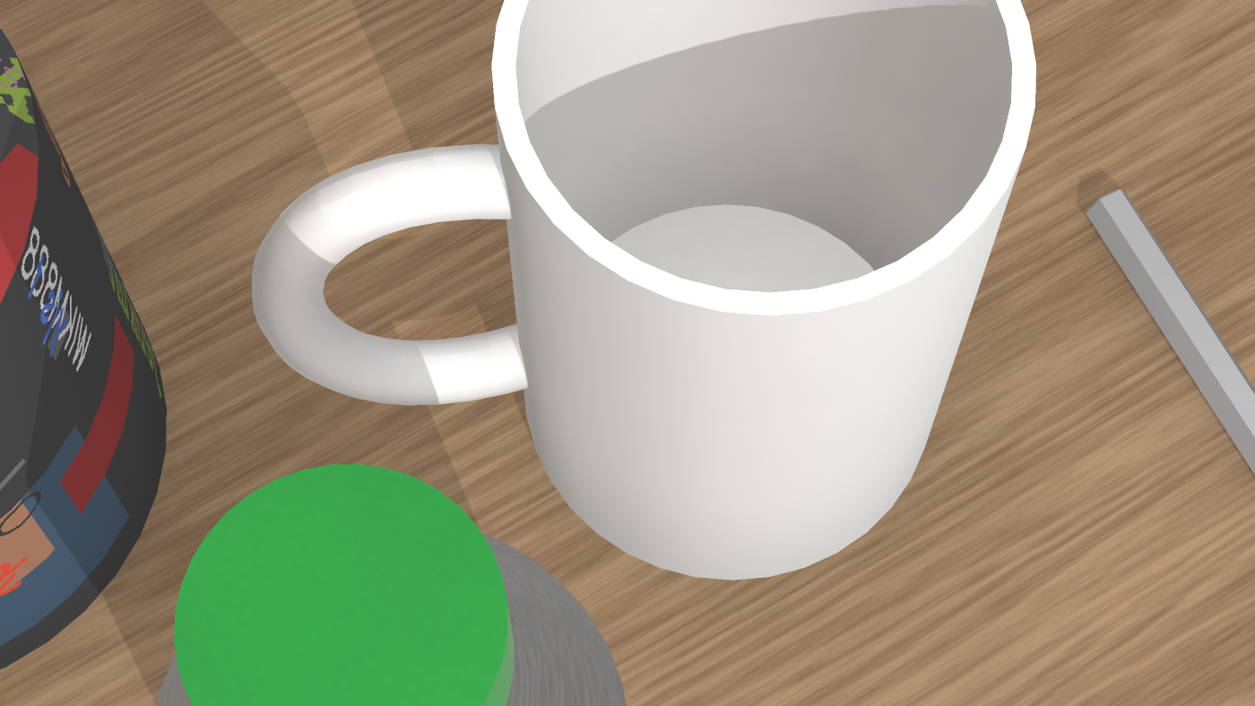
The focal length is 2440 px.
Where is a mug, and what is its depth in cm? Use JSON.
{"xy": [714, 197], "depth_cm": 40.9}
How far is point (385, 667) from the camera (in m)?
0.218
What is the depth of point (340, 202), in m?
0.315
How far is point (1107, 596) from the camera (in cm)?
39.1
